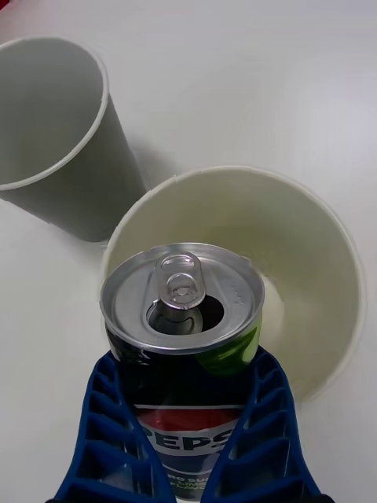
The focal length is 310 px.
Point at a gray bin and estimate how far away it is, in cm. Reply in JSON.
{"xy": [54, 149], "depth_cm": 49.3}
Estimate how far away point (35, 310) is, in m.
0.503
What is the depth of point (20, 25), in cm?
73.2
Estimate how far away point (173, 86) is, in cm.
60.1
